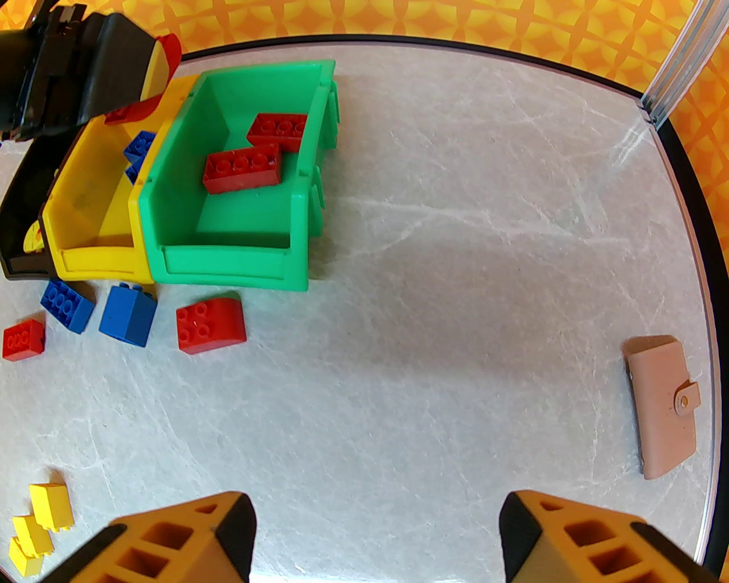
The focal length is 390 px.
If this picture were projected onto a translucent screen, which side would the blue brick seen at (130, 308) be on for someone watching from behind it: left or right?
right
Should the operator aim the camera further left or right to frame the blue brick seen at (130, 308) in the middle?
left
